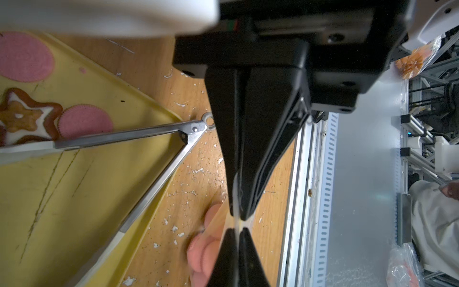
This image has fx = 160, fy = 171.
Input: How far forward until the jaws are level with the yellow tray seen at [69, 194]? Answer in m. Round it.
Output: 0.06m along the approach axis.
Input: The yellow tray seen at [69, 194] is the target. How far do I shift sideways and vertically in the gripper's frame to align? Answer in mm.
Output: You'd move 167mm left and 27mm down.
